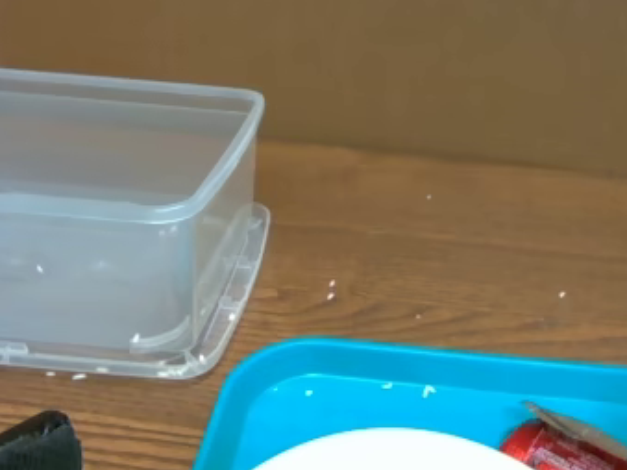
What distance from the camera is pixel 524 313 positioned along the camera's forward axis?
392 mm

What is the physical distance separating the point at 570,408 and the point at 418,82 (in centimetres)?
35.8

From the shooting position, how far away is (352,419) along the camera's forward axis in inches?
12.25

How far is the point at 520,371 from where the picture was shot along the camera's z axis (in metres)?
0.327

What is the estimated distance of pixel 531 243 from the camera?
0.470 m

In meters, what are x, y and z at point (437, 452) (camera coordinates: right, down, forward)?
(0.056, 0.098, 0.267)

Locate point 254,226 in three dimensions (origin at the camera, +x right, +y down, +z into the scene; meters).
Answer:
(-0.043, -0.006, 0.461)

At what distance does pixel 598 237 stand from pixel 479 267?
11.9cm

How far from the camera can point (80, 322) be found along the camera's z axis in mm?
342

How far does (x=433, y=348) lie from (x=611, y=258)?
19.2cm

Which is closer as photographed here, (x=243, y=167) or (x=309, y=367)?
(x=309, y=367)

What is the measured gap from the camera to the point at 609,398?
0.322m

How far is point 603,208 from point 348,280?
0.263 meters

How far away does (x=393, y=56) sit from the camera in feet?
1.870

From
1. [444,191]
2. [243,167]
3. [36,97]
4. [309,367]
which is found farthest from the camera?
[444,191]

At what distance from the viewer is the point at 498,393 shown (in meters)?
0.326

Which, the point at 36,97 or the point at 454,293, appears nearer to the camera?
the point at 454,293

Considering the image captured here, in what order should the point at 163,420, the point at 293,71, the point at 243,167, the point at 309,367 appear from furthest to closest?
the point at 293,71 > the point at 243,167 > the point at 309,367 > the point at 163,420

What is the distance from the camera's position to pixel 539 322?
0.385 m

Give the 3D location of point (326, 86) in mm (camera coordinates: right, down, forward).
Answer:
(14, -148, 599)

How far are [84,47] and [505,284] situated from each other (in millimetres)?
482

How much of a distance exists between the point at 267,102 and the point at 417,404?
39.1cm

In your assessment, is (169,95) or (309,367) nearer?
(309,367)
